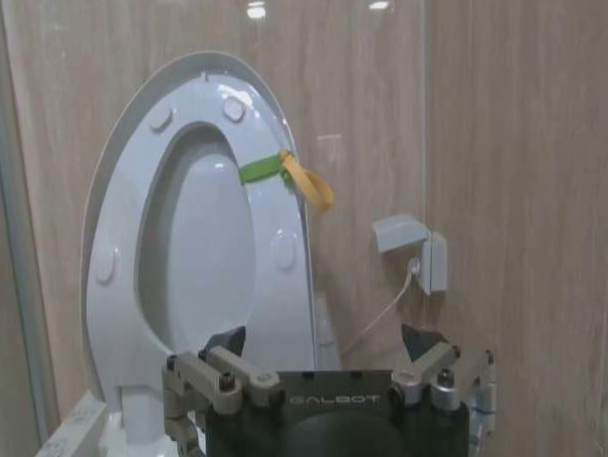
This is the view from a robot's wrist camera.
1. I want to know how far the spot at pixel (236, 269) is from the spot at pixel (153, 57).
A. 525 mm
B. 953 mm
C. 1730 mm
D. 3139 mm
A
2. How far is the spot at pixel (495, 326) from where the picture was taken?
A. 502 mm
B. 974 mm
A
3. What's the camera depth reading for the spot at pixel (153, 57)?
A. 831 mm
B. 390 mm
A
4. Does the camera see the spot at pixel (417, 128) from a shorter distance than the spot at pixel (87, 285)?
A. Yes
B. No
B
